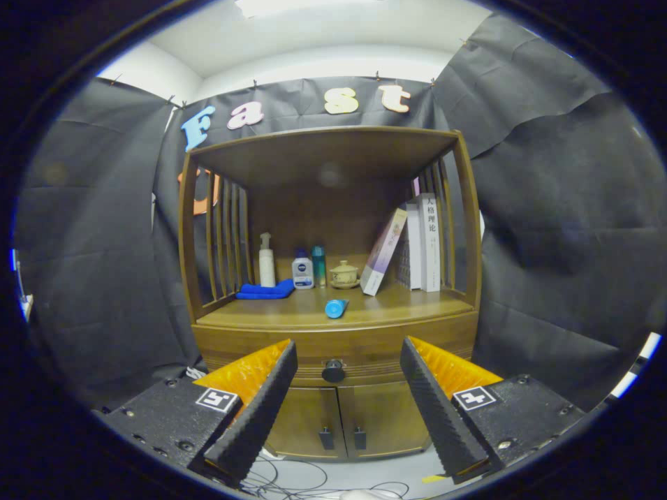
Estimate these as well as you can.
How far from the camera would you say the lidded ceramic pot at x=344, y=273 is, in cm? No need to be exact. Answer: 61
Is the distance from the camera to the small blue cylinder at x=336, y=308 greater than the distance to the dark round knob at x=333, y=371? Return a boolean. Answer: True
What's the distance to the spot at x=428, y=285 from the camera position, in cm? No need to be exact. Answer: 50
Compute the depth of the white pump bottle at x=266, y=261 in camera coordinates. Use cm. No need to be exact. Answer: 65
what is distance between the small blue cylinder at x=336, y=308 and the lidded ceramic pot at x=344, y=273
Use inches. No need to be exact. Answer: 10
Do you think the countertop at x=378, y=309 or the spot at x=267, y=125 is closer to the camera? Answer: countertop at x=378, y=309
